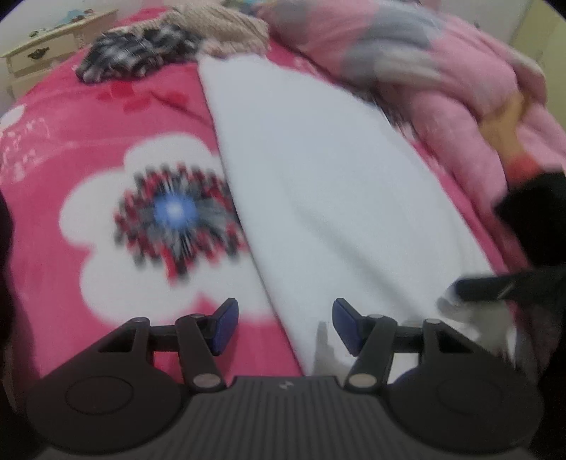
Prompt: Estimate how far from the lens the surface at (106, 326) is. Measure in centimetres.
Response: The scene depth at the surface at (106, 326) is 16.7 centimetres.

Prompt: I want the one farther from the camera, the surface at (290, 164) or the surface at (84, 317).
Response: Depth comparison of the surface at (290, 164) and the surface at (84, 317): the farther is the surface at (290, 164).

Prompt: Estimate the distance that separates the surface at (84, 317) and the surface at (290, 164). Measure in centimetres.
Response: The straight-line distance between the surface at (84, 317) and the surface at (290, 164) is 24.8 centimetres.

